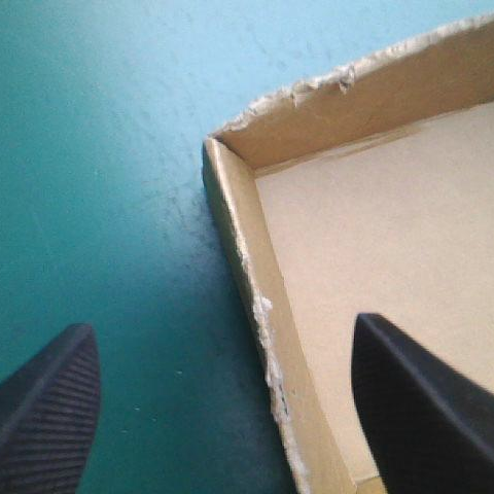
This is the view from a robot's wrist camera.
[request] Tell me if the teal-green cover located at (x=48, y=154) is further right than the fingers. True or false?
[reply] False.
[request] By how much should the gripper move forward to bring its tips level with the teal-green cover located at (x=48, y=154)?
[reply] 17.6 centimeters.
